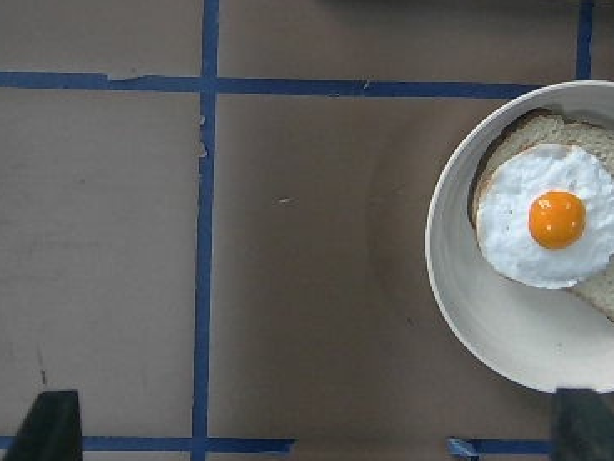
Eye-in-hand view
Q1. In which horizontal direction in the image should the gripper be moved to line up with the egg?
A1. right

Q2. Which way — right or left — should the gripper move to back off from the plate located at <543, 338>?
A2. left

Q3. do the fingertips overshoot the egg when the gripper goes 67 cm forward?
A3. yes

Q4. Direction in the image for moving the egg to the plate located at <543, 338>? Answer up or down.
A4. down

